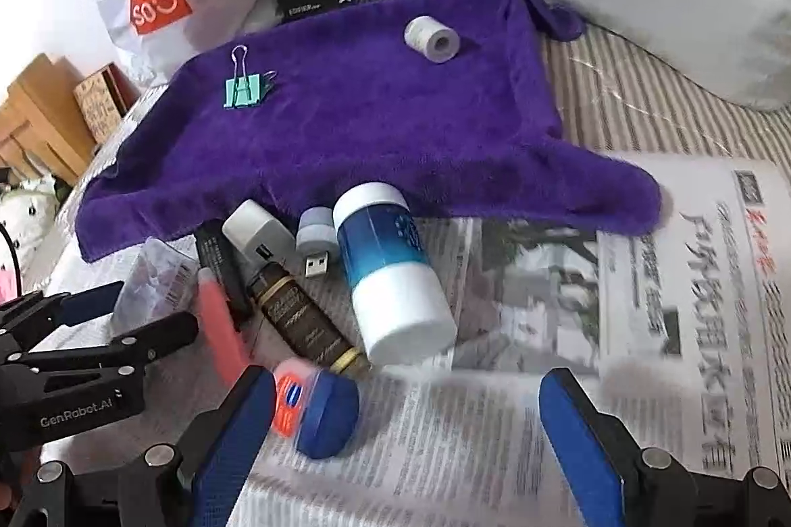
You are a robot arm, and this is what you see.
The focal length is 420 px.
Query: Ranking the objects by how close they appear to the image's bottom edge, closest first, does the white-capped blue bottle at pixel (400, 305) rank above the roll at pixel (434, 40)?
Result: yes
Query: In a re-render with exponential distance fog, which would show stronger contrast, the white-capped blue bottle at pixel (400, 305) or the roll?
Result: the white-capped blue bottle
